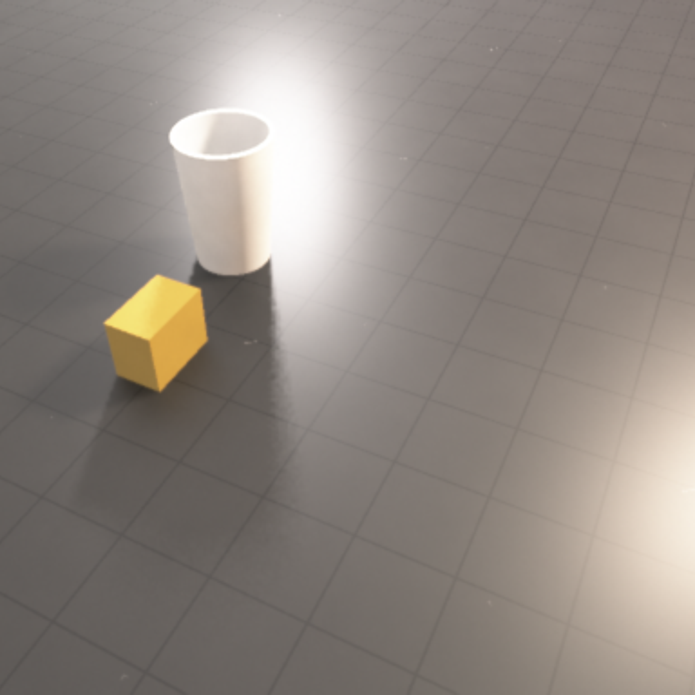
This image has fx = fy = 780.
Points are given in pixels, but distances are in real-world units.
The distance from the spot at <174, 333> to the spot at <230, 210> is 92 mm.
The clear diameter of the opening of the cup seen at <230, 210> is 58 mm.
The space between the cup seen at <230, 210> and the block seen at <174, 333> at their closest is 55 mm.
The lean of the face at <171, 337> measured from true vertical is 0°.
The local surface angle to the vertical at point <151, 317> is 90°.
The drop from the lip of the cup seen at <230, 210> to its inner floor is 80 mm.
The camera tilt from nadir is 48°.
